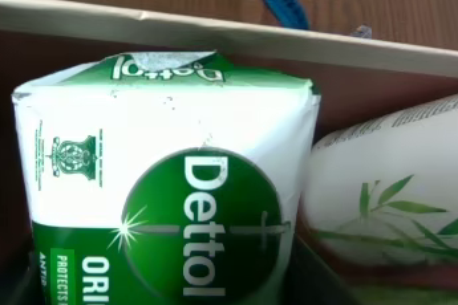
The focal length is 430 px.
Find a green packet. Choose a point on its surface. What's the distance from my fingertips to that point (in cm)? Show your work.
Where the fingertips would meet: at (165, 267), depth ≈ 9.5 cm
Green packet: at (165, 135), depth ≈ 6.9 cm
Ahead = object depth − fingertip depth = 6.9 − 9.5 = -2.6 cm
Right of the fingertips ≈ 0.0 cm
Down from the fingertips ≈ -3.1 cm
Distance = √(ahead² + right² + down²) = √((-2.6)² + 0.0² + (-3.1)²) = 4.0 cm
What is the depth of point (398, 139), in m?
0.112
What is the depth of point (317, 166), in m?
0.139
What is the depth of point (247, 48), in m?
0.094
